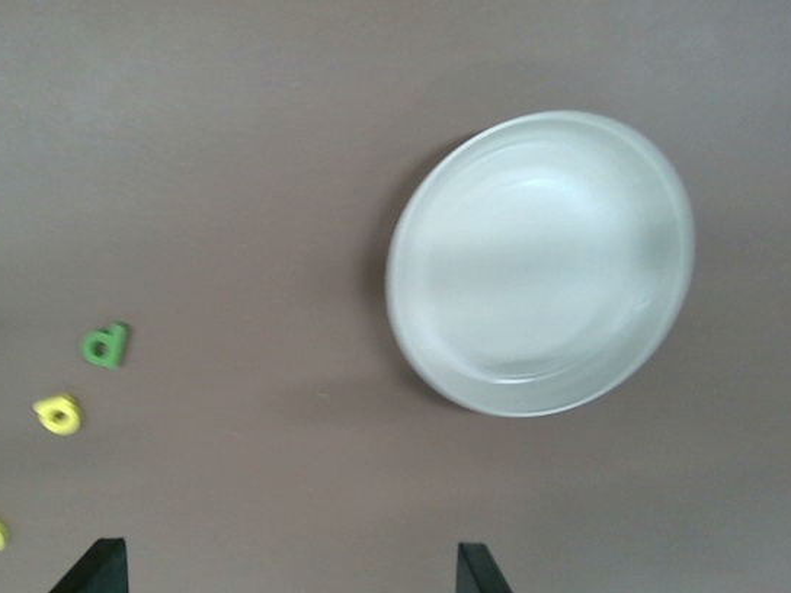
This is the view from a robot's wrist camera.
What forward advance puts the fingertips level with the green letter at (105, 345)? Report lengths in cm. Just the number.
22.8
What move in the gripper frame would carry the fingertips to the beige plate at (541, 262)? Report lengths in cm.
right by 15.3 / up by 9.4 / forward by 22.5
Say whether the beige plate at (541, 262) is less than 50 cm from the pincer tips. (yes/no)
yes
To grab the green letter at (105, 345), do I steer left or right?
left
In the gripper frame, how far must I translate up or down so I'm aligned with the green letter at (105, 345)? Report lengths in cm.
up by 3.8
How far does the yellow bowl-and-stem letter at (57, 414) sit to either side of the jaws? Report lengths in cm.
left by 18.2
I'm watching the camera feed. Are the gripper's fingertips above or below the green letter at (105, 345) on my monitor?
below
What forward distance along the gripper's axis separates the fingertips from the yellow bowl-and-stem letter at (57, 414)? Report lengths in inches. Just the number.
9.2
